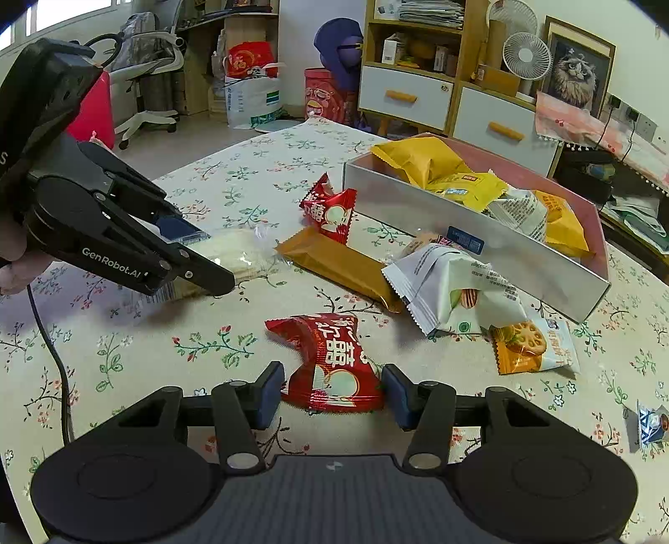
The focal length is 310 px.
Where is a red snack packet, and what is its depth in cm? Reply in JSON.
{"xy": [335, 378], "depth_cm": 13.6}
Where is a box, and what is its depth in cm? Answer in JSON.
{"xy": [568, 286], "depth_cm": 19.2}
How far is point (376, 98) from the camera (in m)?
1.012
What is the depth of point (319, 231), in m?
0.248
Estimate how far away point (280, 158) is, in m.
0.384
